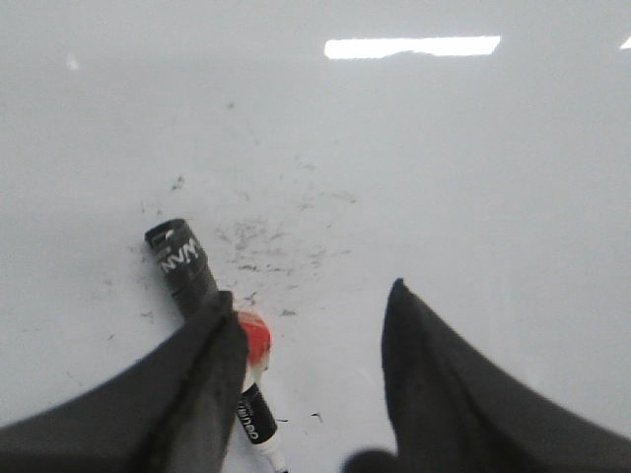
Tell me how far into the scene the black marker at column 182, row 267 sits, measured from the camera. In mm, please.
~207 mm
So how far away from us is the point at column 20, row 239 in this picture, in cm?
~22.7 cm
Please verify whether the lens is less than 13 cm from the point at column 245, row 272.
no
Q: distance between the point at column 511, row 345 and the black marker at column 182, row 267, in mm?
~173 mm
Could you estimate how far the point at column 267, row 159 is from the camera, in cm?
~22.3 cm
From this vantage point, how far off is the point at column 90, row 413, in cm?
~6.8 cm
